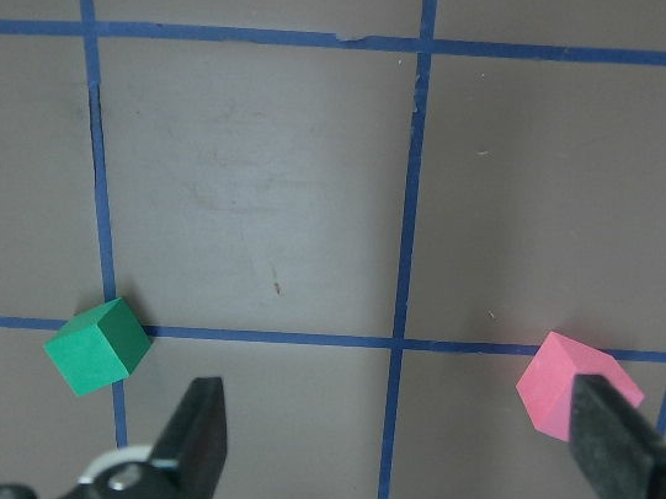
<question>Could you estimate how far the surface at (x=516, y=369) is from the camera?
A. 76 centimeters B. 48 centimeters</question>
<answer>B. 48 centimeters</answer>
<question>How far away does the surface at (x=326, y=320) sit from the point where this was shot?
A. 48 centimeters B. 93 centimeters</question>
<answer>A. 48 centimeters</answer>
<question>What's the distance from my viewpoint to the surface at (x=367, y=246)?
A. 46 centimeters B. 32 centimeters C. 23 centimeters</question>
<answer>A. 46 centimeters</answer>
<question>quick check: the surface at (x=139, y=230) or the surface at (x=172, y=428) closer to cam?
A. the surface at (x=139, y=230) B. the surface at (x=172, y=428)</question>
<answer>B. the surface at (x=172, y=428)</answer>
